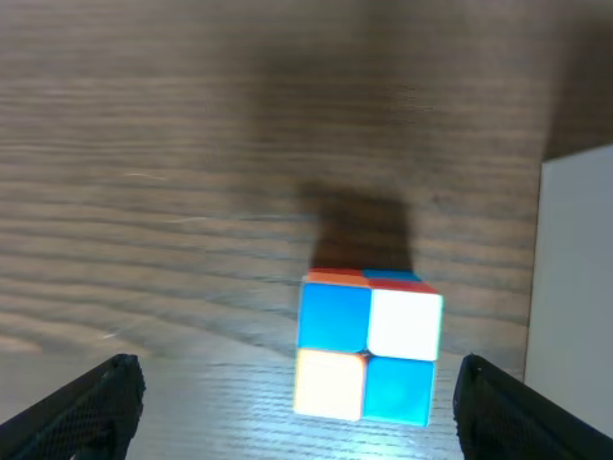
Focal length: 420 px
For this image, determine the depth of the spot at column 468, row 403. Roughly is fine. About 8 cm from the camera.
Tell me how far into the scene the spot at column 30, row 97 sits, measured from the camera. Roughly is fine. About 21 cm from the camera.
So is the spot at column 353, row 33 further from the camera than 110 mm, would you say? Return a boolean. True
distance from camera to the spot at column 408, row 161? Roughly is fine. The camera is 20 cm from the spot at column 408, row 161.
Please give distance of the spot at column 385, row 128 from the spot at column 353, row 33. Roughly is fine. About 5 cm, straight-line.
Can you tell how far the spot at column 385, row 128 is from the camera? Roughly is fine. Looks like 20 cm.
